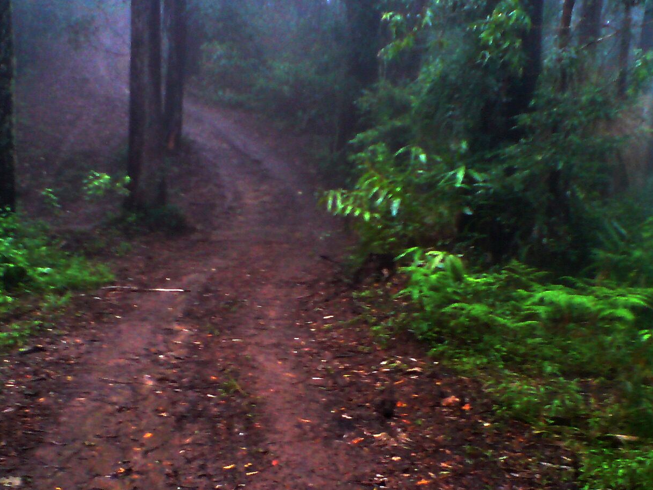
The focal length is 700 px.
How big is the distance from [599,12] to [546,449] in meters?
13.9

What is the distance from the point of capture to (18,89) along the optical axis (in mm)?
25584

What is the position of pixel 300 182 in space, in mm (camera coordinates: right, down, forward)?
(-745, -1748, 20097)

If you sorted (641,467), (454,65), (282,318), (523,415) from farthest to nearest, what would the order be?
(454,65), (282,318), (523,415), (641,467)

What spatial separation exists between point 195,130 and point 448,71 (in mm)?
14202

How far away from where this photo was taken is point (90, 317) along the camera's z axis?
8.07 meters

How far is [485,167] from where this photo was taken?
1010cm

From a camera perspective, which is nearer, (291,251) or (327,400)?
(327,400)

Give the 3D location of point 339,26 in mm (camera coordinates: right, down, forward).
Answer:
(379, -6482, 21579)

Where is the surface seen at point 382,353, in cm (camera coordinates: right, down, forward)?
(58, 112, 711)

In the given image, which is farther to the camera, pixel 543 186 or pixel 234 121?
pixel 234 121

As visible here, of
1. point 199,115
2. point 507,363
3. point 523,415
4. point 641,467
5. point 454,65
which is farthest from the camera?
point 199,115

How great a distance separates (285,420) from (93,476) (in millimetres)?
1620

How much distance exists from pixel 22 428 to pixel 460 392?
3567 millimetres

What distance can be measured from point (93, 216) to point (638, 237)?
1152cm

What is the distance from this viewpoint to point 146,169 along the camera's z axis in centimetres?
1477

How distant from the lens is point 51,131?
2246cm

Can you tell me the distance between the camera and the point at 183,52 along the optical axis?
18.4 meters

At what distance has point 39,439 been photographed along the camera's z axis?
4887mm

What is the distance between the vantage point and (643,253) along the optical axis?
858 cm

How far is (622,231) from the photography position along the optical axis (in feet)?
30.7

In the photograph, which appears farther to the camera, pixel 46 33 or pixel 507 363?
pixel 46 33

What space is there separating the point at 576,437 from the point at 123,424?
11.3 ft
